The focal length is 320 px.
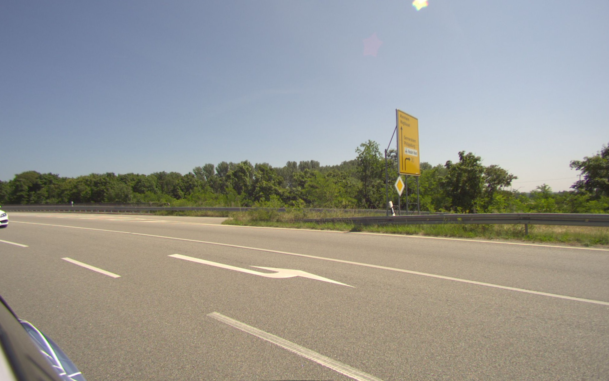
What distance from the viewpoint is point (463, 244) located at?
26.9 feet

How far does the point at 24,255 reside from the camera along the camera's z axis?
8.01 m

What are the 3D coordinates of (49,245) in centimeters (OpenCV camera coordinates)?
(-764, 166, 964)

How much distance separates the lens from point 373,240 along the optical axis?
9.34 metres

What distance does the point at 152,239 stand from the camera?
10.5 m

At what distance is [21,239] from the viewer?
11.1 m

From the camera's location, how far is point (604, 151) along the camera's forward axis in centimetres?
2184

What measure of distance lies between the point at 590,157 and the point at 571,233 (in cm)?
1588

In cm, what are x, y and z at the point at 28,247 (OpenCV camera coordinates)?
(-785, 164, 915)

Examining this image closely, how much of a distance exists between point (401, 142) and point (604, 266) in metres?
7.45

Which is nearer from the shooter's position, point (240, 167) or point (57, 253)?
point (57, 253)

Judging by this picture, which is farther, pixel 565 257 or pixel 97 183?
pixel 97 183

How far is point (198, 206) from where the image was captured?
30357 millimetres

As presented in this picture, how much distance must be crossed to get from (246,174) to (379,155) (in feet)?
48.2

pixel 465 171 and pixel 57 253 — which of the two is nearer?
pixel 57 253

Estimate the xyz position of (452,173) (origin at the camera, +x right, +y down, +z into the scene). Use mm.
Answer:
(11104, -1107, 22955)

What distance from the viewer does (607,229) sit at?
918cm

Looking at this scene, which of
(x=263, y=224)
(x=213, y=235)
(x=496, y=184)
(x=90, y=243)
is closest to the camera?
(x=90, y=243)

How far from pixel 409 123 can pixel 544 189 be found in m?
14.4

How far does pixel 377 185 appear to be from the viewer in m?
26.0

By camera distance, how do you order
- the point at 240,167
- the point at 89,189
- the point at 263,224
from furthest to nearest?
the point at 89,189, the point at 240,167, the point at 263,224

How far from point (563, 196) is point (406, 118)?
14.7 m

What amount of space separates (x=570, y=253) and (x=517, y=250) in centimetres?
94
